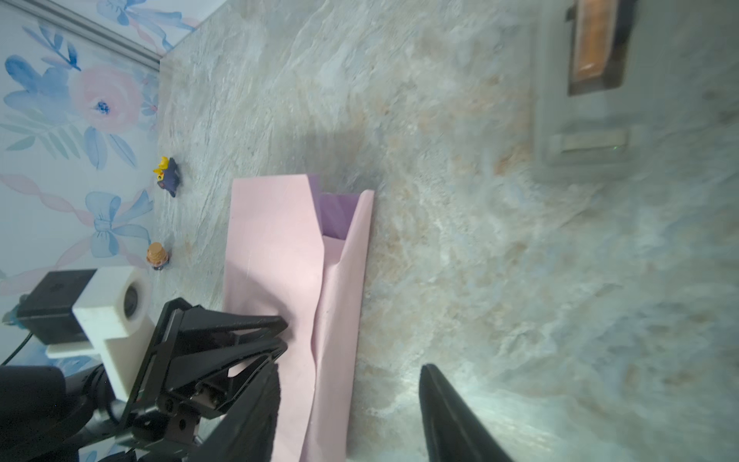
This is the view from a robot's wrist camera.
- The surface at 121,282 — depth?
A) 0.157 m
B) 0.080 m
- A) 0.157 m
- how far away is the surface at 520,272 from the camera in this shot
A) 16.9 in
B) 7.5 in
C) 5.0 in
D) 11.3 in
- B) 7.5 in
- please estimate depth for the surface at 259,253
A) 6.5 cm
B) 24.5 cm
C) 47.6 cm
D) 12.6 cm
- B) 24.5 cm
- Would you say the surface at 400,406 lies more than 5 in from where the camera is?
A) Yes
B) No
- A) Yes
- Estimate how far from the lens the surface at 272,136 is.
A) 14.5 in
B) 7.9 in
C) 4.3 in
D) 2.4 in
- A) 14.5 in
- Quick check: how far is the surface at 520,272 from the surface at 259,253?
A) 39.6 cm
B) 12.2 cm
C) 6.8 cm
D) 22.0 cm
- D) 22.0 cm
